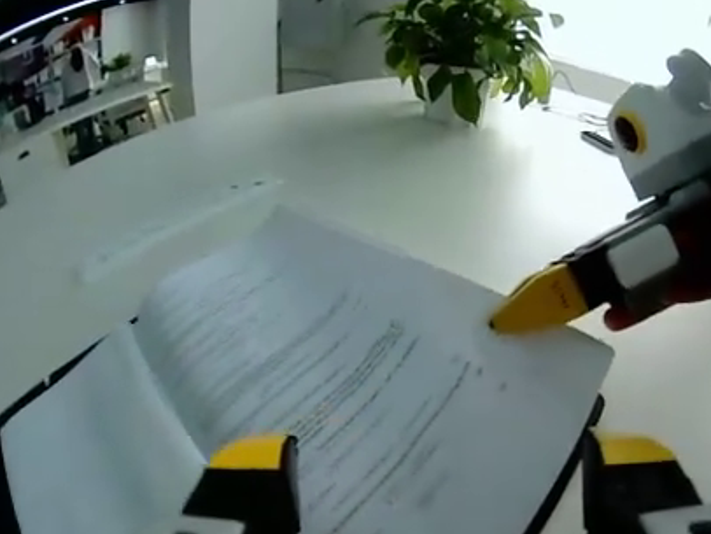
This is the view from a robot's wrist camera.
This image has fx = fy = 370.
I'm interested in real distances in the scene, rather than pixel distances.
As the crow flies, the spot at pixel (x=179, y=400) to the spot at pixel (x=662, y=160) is 31.5 centimetres.
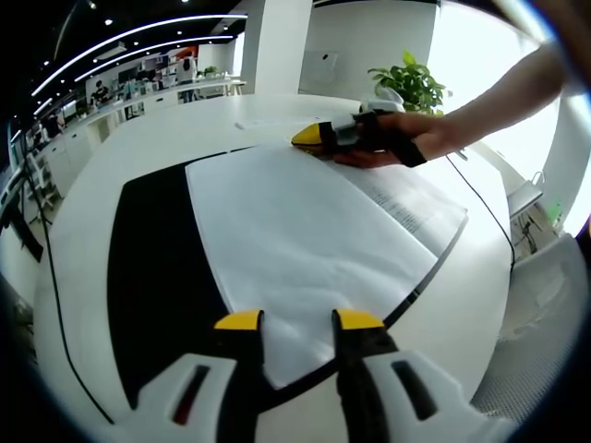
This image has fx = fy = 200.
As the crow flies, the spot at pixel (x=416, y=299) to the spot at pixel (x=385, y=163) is 19.5 centimetres.
